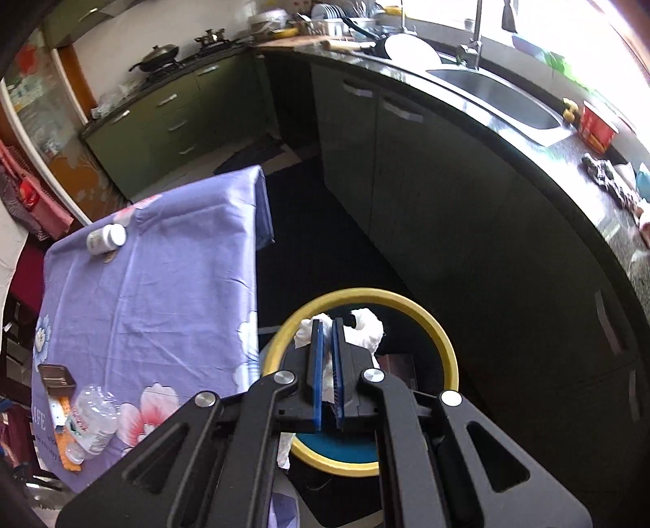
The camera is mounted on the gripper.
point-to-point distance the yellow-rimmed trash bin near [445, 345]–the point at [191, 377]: 0.30 m
